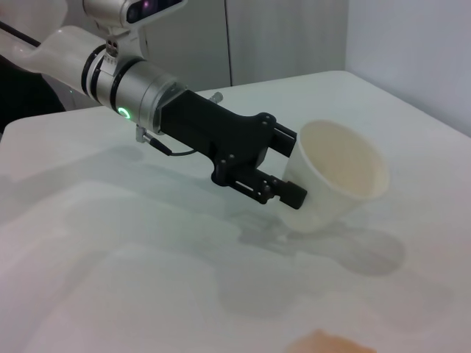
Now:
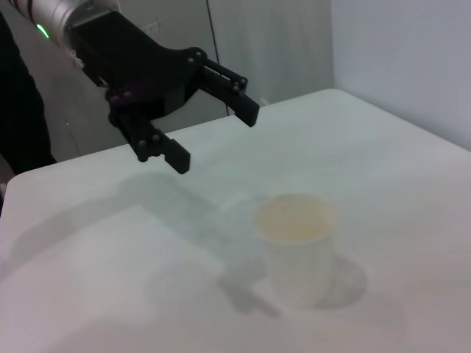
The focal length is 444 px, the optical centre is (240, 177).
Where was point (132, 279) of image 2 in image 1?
[122, 227]
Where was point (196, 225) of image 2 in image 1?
[191, 184]
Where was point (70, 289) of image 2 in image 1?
[58, 231]
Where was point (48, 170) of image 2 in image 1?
[47, 121]
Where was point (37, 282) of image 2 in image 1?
[25, 221]
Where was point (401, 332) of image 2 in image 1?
[387, 298]
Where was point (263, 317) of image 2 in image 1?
[250, 273]
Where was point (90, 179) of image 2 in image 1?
[88, 133]
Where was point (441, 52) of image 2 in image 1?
[454, 40]
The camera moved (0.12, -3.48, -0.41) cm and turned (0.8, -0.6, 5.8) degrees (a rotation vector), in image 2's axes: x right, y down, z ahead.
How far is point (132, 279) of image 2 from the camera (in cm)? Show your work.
Match in image 1: (122, 227)
Lens distortion: small
With the camera's turn undone = (122, 227) rotated by (-0.8, 0.6, -5.8) degrees = (133, 245)
Shift in y = 245 - 279 = -34 px
Pixels from centre = 245 - 177 = 68 px
Depth = (focal length × move down - pixels from centre × move ahead) / shift = (444 × (-3.48) - 68 × (-0.41)) / (-34) = (-1545.12 - (-27.88)) / (-34) = -1517.24 / (-34) = 44.6 cm
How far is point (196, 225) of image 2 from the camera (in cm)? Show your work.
Match in image 1: (191, 184)
Lens distortion: small
With the camera's turn undone = (191, 184) rotated by (-0.8, 0.6, -5.8) degrees = (197, 195)
Shift in y = 195 - 225 = -30 px
Pixels from centre = 195 - 177 = 18 px
Depth = (focal length × move down - pixels from centre × move ahead) / shift = (444 × (-3.48) - 18 × (-0.41)) / (-30) = (-1545.12 - (-7.38)) / (-30) = -1537.74 / (-30) = 51.3 cm
